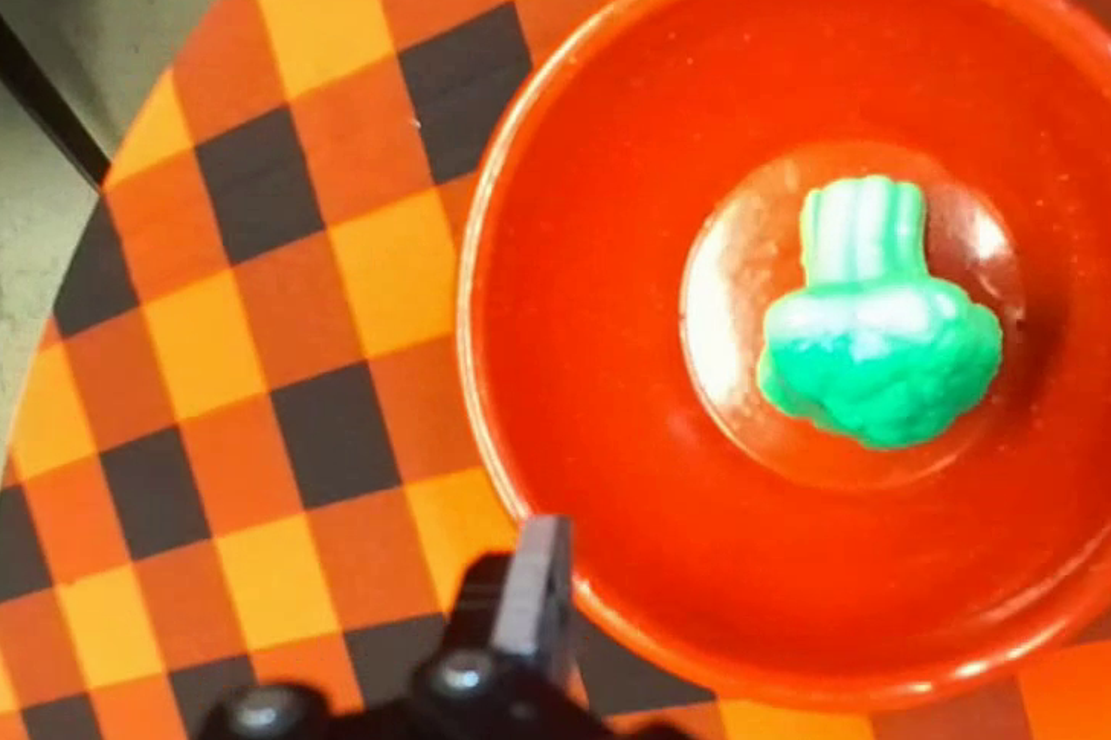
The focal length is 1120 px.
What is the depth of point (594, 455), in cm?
27.4
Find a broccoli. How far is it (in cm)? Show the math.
Pixel: (876, 324)
Opposite edges: (848, 437), (926, 215)
Size in pixels = sqrt((926 - 848)^2 + (437 - 215)^2) = 235 px
Real size: about 5.2 cm
Depth = focal length * real size / size in pixels = 1120 * 5.2 / 235 = 24.8 cm
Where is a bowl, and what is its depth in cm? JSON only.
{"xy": [602, 125], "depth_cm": 25.2}
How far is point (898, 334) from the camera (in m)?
0.24
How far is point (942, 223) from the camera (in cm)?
26.6
